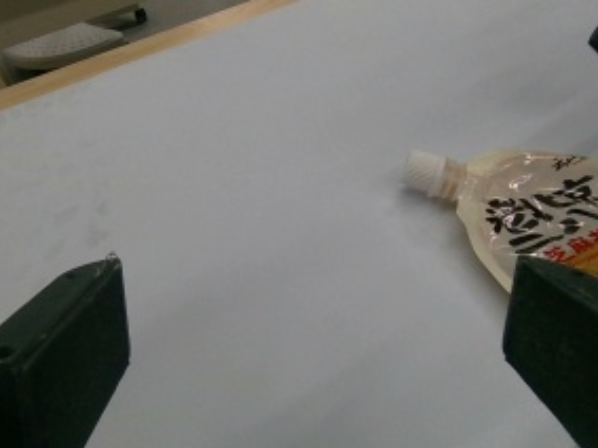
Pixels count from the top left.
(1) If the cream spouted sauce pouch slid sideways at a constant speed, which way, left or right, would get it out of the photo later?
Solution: Left
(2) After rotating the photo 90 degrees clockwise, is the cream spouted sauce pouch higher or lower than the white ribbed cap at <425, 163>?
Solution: Lower
